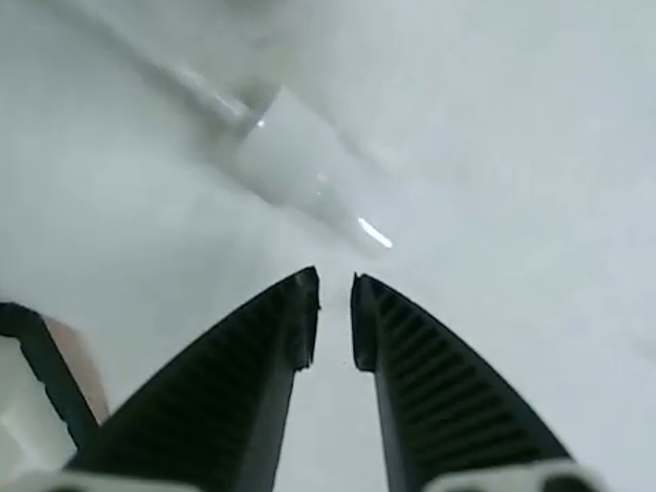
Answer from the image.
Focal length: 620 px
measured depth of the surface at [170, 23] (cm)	13.7
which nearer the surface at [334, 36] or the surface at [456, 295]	surface at [334, 36]
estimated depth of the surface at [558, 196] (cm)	15.5
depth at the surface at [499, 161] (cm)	15.1
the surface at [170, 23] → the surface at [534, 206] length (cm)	9.8
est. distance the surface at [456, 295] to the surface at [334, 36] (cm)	7.6
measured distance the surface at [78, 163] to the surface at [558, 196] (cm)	11.9
